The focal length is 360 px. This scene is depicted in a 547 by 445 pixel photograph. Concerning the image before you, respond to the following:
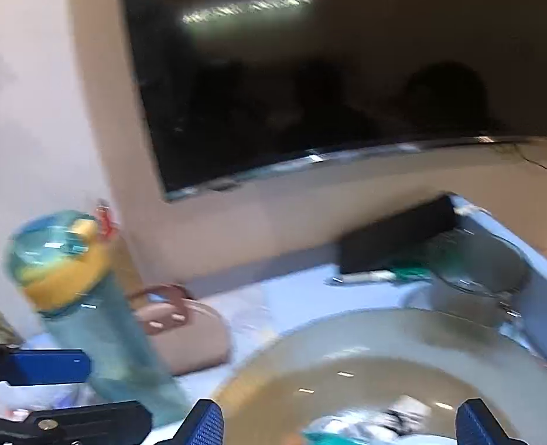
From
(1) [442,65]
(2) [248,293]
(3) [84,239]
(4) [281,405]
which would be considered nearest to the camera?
(3) [84,239]

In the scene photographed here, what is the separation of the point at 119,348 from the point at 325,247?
34.3 centimetres

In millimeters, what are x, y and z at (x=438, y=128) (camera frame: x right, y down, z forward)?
(173, -109, 355)

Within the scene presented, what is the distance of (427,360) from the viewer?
0.893 feet

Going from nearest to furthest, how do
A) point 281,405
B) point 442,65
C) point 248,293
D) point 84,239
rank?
1. point 84,239
2. point 281,405
3. point 442,65
4. point 248,293

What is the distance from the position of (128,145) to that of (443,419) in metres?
0.444

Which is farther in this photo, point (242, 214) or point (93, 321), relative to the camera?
point (242, 214)

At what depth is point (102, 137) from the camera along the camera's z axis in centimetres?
40.5

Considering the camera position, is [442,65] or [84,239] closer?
[84,239]

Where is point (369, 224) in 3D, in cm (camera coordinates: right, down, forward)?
(12.7, 0.2, 46.6)

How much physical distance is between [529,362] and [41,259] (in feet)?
1.180

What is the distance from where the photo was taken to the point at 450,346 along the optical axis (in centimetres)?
27.0

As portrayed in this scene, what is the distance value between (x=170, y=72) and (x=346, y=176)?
266mm

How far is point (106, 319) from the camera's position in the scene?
211 mm

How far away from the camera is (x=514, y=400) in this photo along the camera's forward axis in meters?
0.215

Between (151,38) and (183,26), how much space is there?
0.098 ft

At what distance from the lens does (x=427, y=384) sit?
0.853ft

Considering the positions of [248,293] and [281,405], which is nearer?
[281,405]

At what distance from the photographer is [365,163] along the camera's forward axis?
0.462 m

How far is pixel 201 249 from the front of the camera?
49.5 centimetres

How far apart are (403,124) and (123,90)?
1.039ft

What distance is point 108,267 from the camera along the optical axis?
0.694 feet

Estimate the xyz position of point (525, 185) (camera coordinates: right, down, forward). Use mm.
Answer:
(411, -83, 496)
